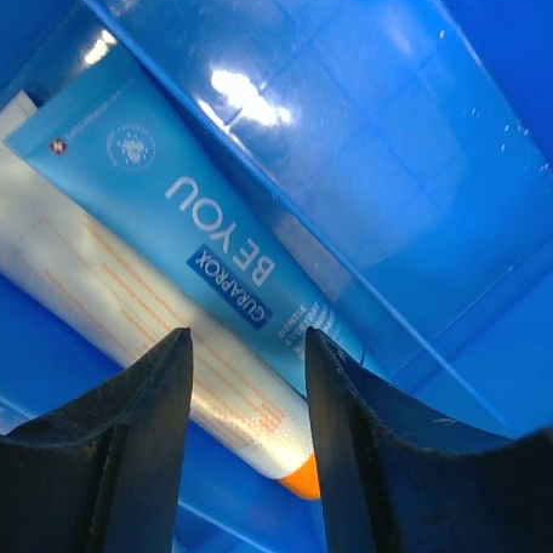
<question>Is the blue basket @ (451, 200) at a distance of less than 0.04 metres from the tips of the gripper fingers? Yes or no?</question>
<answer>No</answer>
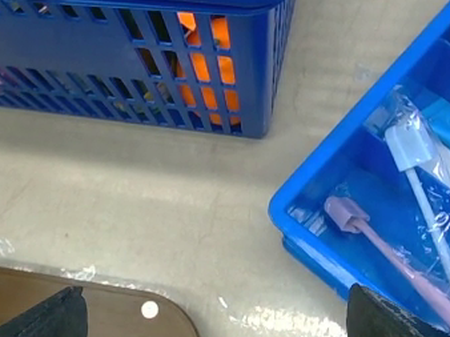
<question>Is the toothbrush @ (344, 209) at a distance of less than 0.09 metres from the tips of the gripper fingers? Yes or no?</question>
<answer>No</answer>
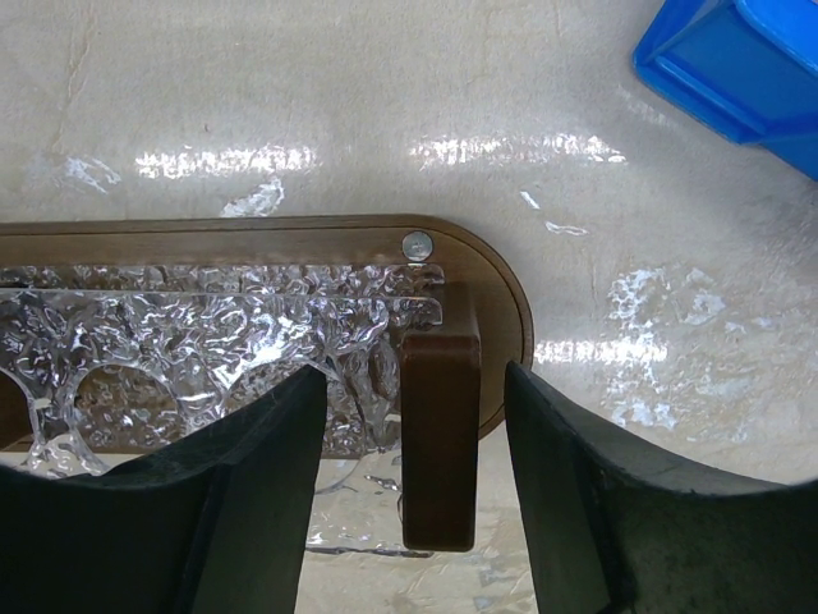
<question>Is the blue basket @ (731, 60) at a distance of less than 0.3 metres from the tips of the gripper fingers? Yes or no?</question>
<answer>Yes</answer>
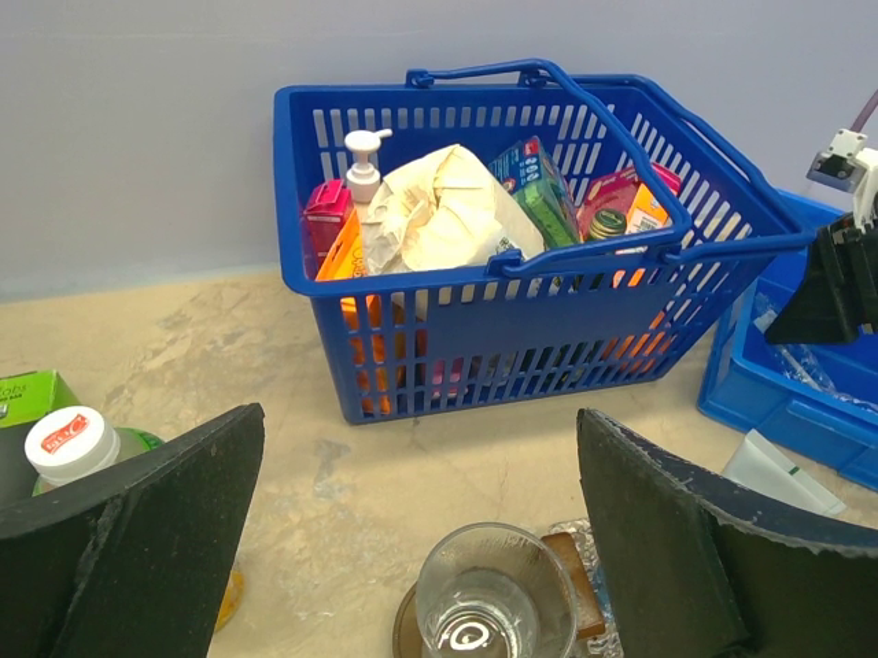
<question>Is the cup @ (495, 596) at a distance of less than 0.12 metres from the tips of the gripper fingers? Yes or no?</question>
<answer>No</answer>
